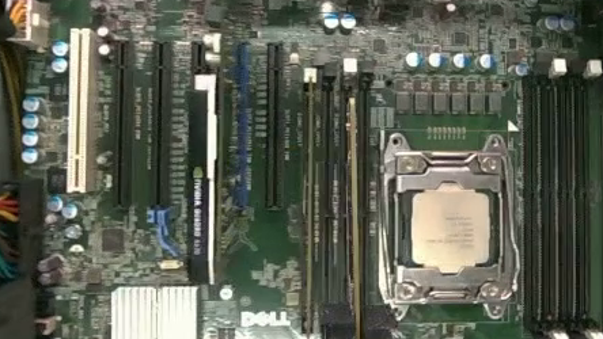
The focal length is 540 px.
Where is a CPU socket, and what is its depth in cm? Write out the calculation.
Position in the image: (447, 224)
Edges: (448, 302), (450, 151)
Apparent size = sqrt((450 - 448)^2 + (302 - 151)^2) = 151 px
True size ≈ 8.2 cm
Distance from the camera = focal length * true size / apparent size = 540 * 8.2 / 151 = 29.3 cm
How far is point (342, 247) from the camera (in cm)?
29.4
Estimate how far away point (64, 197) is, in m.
0.28
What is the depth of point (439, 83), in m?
0.30
